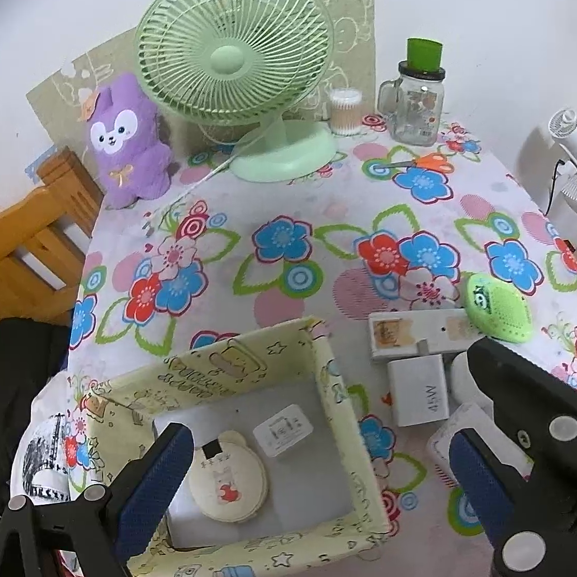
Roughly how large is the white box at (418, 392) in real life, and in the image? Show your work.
Physical size ≈ 5.6 cm
Endpoints: (414, 357), (423, 423)
Size in pixels = √((423 − 414)² + (423 − 357)²) = 67 px
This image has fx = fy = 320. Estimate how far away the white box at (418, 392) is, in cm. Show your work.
Distance = focal length × physical size ÷ size in pixels = 320 × 5.6 ÷ 67 = 26.7 cm
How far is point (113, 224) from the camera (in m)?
0.431
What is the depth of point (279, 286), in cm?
34.3
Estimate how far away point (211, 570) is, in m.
0.150
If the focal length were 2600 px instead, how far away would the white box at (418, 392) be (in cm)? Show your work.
Distance = focal length × physical size ÷ size in pixels = 2600 × 5.6 ÷ 67 = 217.3 cm
